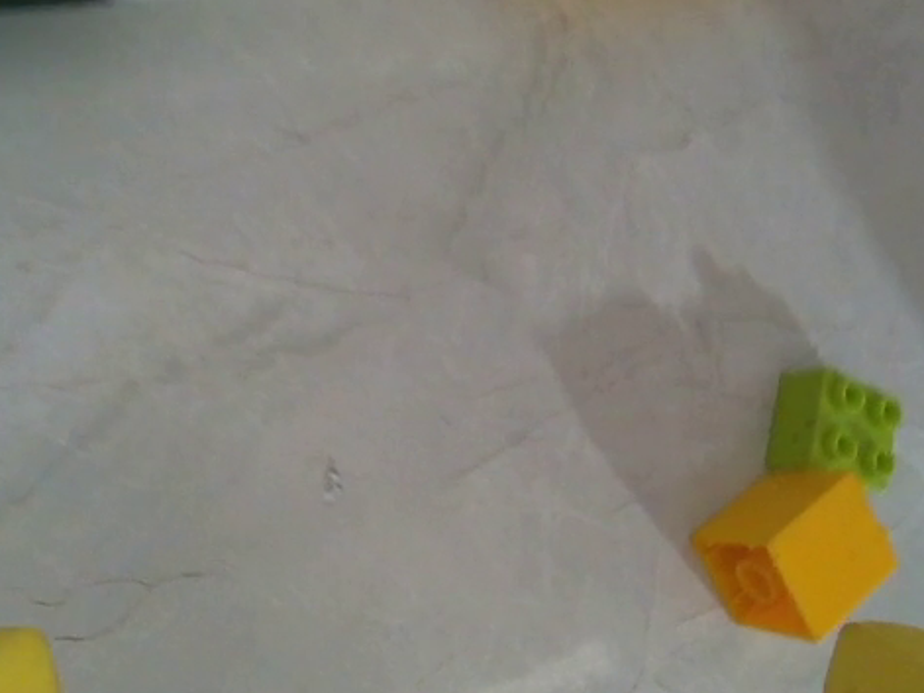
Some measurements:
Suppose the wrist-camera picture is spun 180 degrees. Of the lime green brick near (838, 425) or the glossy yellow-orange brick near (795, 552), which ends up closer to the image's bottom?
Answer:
The lime green brick.
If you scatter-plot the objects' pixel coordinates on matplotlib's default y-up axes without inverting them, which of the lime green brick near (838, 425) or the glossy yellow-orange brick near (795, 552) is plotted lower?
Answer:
The lime green brick.
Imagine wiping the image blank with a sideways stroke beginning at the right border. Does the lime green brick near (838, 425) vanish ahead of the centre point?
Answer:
Yes.
